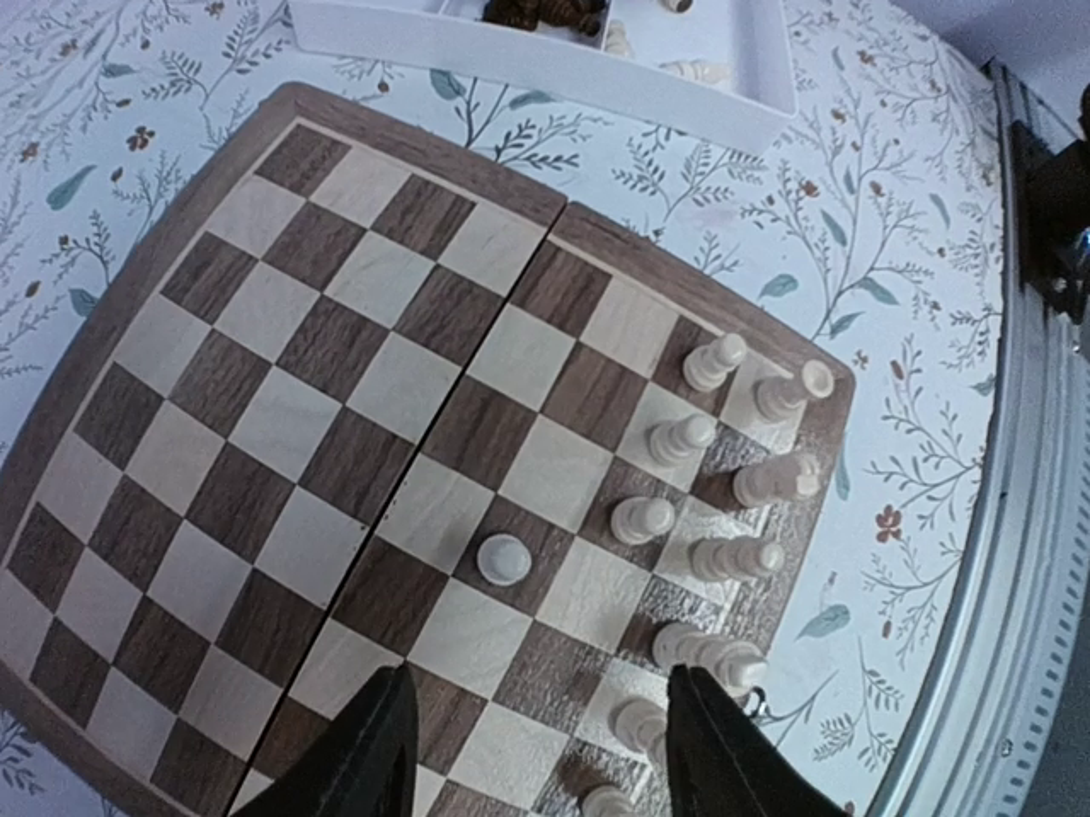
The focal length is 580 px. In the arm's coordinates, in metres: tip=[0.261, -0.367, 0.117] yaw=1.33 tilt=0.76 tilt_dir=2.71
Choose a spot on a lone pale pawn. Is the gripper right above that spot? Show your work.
Lone pale pawn: at (503, 559)
Spot straight below the gripper: (496, 640)
Offset right in the picture ≈ 0.002 m
Offset up in the picture ≈ 0.026 m
Picture right, in the arm's axes = (cos(yaw), sin(yaw)) = (cos(1.33), sin(1.33)) = (0.238, 0.971)
Picture up, in the arm's axes = (-sin(yaw), cos(yaw)) = (-0.971, 0.238)
Move = offset right · picture right + offset up · picture up = 0.002 · (0.238, 0.971) + 0.026 · (-0.971, 0.238) = (-0.025, 0.008) m
Target = tip + move = (0.261, -0.367) + (-0.025, 0.008) = (0.236, -0.359) m
Length of the move = √((-0.025)² + 0.008²) = 0.026 m
Lined up (within 0.02 m)? 0.026 ≥ 0.02, so no
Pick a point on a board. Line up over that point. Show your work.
Board: at (309, 394)
Spot straight below the gripper: (496, 640)
Offset right in the picture ≈ -0.064 m
Offset up in the picture ≈ 0.078 m
Picture right, in the arm's axes = (cos(yaw), sin(yaw)) = (cos(1.33), sin(1.33)) = (0.238, 0.971)
Picture up, in the arm's axes = (-sin(yaw), cos(yaw)) = (-0.971, 0.238)
Move = offset right · picture right + offset up · picture up = -0.064 · (0.238, 0.971) + 0.078 · (-0.971, 0.238) = (-0.091, -0.044) m
Target = tip + move = (0.261, -0.367) + (-0.091, -0.044) = (0.170, -0.411) m
Length of the move = √((-0.091)² + (-0.044)²) = 0.101 m
Lined up before the move (within 0.02 m)? 0.101 ≥ 0.02, so no
